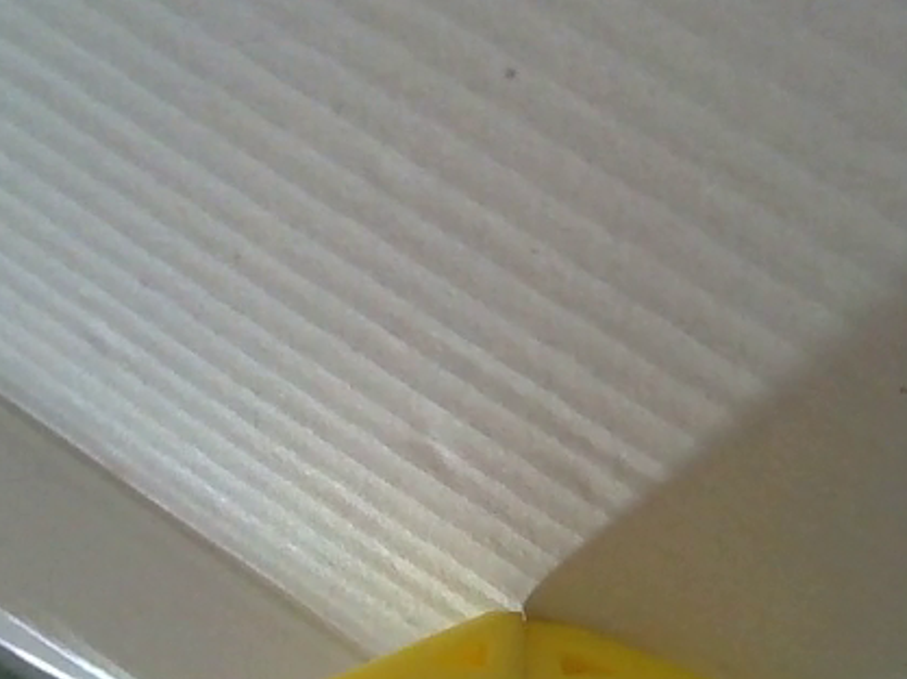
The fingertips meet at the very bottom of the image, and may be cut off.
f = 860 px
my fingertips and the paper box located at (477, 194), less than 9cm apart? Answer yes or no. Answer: Yes
